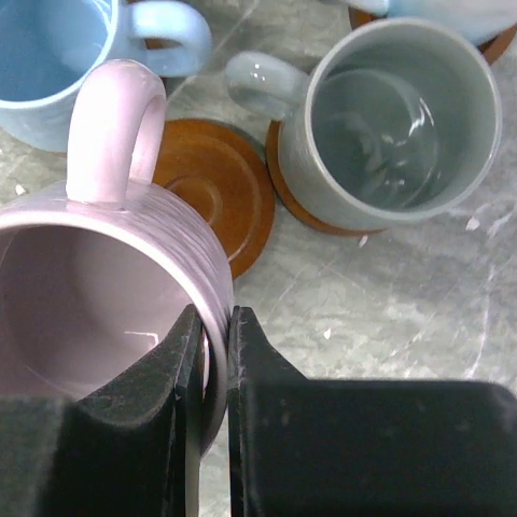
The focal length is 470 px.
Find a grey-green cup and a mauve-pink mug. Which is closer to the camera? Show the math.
Grey-green cup: pixel (391, 113), depth ≈ 29.4 cm
Mauve-pink mug: pixel (49, 293), depth ≈ 17.7 cm
Comparison: 17.7 < 29.4
Closer to the camera: mauve-pink mug
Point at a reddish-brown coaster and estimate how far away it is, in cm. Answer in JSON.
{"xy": [283, 193], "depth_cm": 29.4}
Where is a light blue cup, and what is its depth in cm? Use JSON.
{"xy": [14, 51], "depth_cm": 27.5}
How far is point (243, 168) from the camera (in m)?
0.296
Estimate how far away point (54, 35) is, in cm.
28.4
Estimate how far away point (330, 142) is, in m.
0.297
